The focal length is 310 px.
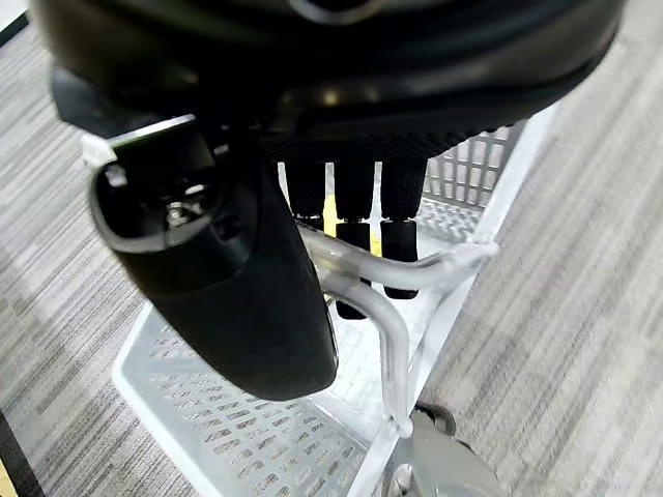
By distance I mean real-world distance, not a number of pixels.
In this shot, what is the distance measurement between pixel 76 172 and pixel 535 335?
1.368 m

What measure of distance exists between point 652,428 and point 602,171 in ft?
1.577

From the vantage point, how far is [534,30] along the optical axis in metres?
0.043

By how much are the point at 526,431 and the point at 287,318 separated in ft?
1.976

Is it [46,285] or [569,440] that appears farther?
[46,285]

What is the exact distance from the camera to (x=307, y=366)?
8.7 centimetres

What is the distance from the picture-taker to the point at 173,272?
5.7cm

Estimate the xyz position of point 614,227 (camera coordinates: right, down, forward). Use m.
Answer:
(0.543, -0.061, 0.595)

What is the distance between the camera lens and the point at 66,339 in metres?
0.780

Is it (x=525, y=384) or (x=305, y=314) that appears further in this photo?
(x=525, y=384)

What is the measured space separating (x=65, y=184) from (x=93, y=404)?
29.01 inches

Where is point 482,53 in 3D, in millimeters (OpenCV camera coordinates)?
(22, -30, 45)

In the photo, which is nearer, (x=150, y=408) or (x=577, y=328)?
(x=150, y=408)

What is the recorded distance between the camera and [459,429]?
52.4 cm

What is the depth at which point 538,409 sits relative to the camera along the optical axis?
511 millimetres

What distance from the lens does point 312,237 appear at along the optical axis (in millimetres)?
106

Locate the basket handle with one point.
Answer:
(378, 278)

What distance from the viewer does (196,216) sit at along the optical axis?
56 mm
